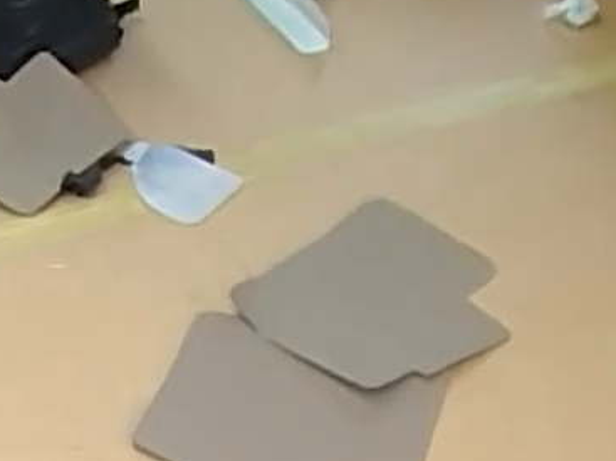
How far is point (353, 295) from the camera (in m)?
0.77
